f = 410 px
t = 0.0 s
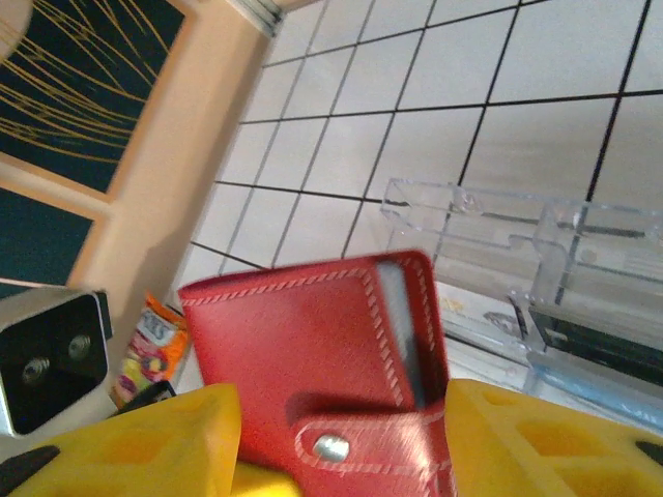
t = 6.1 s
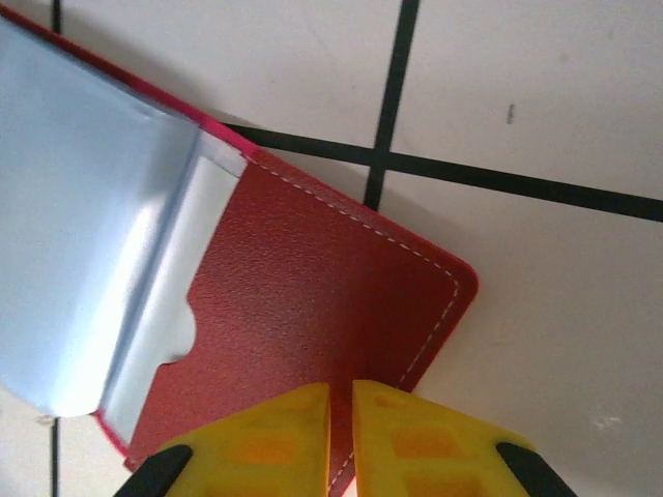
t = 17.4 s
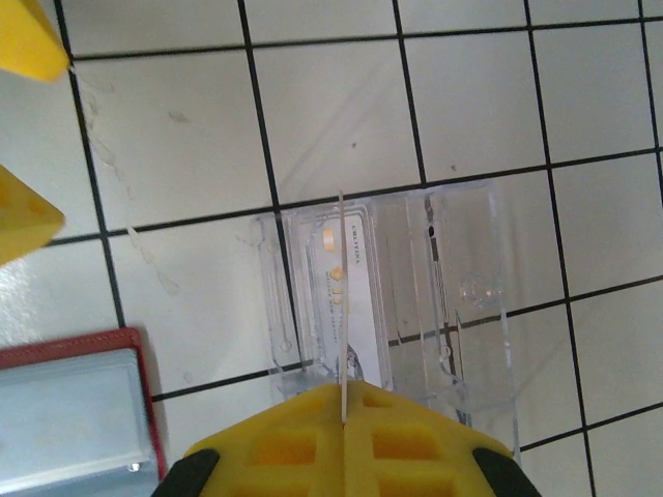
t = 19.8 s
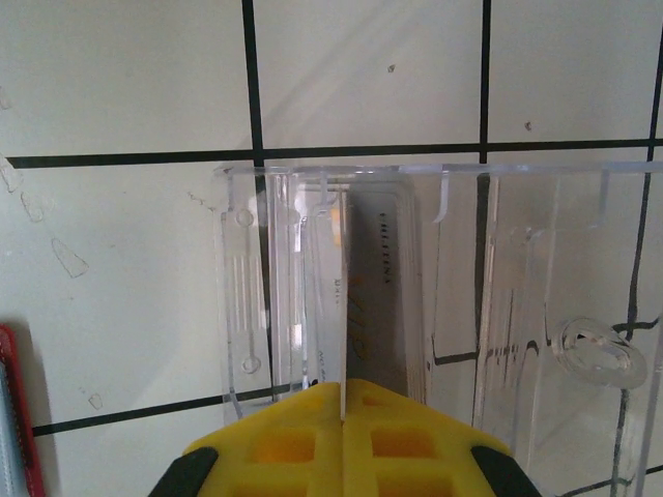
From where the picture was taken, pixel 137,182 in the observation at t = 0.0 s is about 630 mm away.
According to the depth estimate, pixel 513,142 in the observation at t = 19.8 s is 186 mm from the camera.
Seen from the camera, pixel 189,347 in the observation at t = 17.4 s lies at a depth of 243 mm.
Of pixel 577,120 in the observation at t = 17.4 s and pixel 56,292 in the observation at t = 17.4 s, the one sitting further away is pixel 577,120 in the observation at t = 17.4 s.
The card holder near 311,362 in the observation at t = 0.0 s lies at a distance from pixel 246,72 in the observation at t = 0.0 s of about 712 mm.
